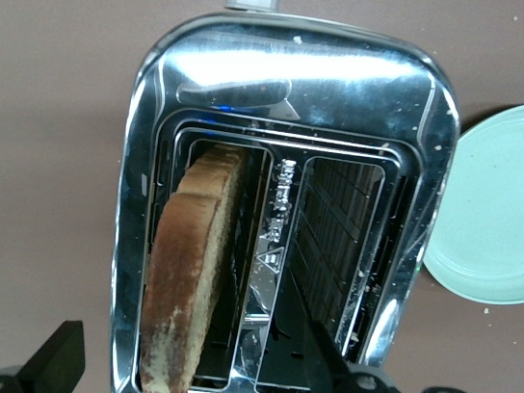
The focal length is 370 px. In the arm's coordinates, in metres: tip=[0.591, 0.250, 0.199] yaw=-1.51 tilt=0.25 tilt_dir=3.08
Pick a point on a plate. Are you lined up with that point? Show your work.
Plate: pixel (476, 246)
Where the gripper would land: (195, 328)
Offset right in the image ~ 0.262 m
Offset up in the image ~ -0.070 m (measured in the arm's xy plane; from this camera angle, the point appears above the landing spot)
Image right, in the arm's axes = (cos(yaw), sin(yaw)) = (cos(-1.51), sin(-1.51)) = (0.061, -0.998)
Image up, in the arm's axes = (-sin(yaw), cos(yaw)) = (0.998, 0.061)
Move = offset right * image right + offset up * image up = 0.262 * (0.061, -0.998) + (-0.070) * (0.998, 0.061) = (-0.054, -0.266) m
New position = tip + move = (0.591, 0.250) + (-0.054, -0.266) = (0.537, -0.016) m
Length of the move = sqrt((-0.054)**2 + (-0.266)**2) = 0.271 m
Lined up (within 0.02 m)? 0.271 >= 0.02, so no
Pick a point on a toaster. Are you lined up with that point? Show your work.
Toaster: pixel (341, 111)
Where the gripper would land: (195, 328)
Offset right in the image ~ 0.064 m
Offset up in the image ~ 0.089 m
Image right, in the arm's axes = (cos(yaw), sin(yaw)) = (cos(-1.51), sin(-1.51)) = (0.061, -0.998)
Image up, in the arm's axes = (-sin(yaw), cos(yaw)) = (0.998, 0.061)
Move = offset right * image right + offset up * image up = 0.064 * (0.061, -0.998) + 0.089 * (0.998, 0.061) = (0.093, -0.058) m
New position = tip + move = (0.591, 0.250) + (0.093, -0.058) = (0.684, 0.192) m
Length of the move = sqrt(0.093**2 + (-0.058)**2) = 0.110 m
Lined up (within 0.02 m)? 0.110 >= 0.02, so no
